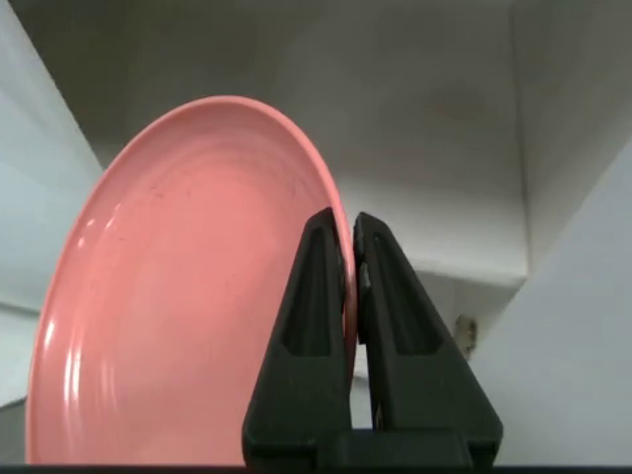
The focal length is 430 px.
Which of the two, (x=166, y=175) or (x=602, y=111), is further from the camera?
(x=602, y=111)

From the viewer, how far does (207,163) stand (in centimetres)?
16.2

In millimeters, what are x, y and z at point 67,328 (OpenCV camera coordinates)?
(-105, 39, 182)

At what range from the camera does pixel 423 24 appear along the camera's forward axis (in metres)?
0.541

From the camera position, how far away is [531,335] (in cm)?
32.0

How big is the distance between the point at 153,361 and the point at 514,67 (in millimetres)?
489

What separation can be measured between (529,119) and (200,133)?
36.5cm

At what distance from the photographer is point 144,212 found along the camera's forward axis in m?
0.180

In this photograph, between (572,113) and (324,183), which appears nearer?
(324,183)

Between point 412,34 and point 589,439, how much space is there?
0.467m

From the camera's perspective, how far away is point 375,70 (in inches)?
19.43

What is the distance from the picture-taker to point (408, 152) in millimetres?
416

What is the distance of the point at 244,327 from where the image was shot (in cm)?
14.5

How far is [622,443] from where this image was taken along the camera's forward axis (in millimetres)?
206

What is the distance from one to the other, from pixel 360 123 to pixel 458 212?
14.3 centimetres

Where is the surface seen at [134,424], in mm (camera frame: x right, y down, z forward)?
(-69, 72, 163)

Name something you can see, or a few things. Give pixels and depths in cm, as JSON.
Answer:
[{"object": "plate", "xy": [188, 275], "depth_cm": 16.4}]

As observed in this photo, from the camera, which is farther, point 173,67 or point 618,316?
point 173,67
